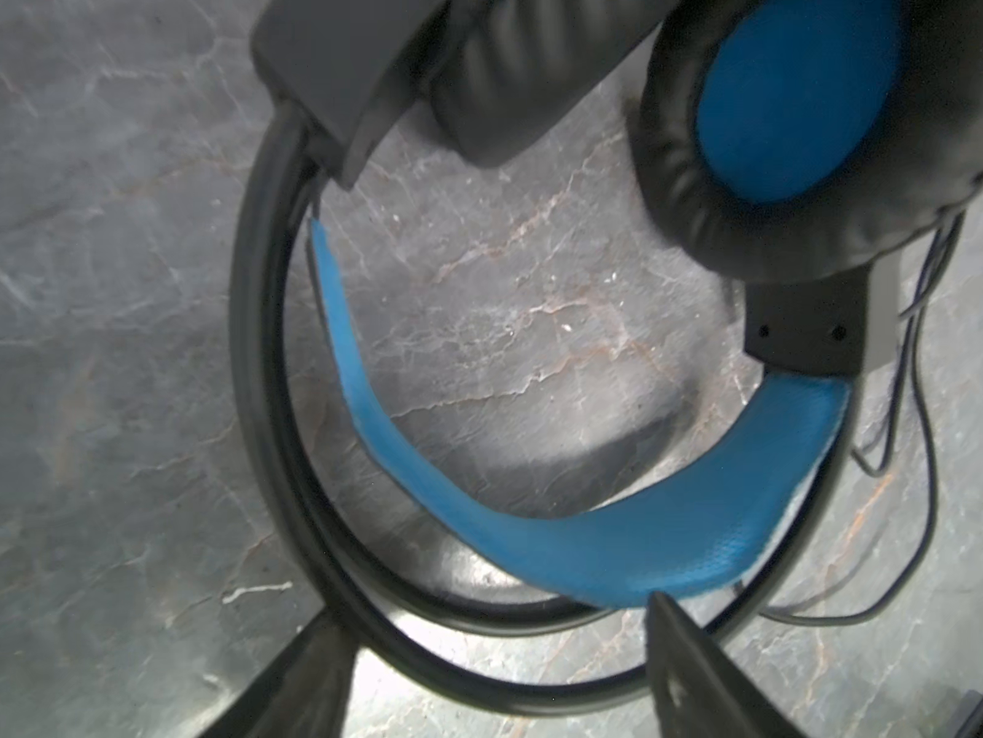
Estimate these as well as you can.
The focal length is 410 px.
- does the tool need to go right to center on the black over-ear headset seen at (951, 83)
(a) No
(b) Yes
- b
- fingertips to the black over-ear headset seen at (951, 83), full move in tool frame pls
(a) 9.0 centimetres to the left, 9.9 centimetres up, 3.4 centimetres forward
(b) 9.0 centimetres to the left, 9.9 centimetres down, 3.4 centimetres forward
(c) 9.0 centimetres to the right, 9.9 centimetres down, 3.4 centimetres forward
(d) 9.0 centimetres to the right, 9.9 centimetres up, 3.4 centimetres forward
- d
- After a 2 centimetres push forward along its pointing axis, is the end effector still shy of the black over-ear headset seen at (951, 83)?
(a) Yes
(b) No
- a
